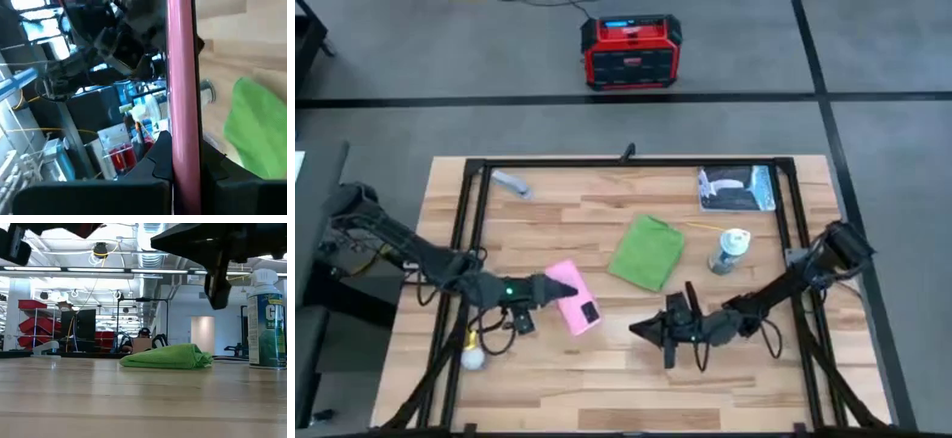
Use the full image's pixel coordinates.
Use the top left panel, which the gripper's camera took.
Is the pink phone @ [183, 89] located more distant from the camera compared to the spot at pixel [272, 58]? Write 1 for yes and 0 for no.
0
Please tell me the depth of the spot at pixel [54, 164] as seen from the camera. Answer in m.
4.202
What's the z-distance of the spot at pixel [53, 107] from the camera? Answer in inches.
161.8
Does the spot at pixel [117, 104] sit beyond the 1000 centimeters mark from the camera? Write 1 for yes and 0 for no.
0
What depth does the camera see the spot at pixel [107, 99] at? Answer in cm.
427.1
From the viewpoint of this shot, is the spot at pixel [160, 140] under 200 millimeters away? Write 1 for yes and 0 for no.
1
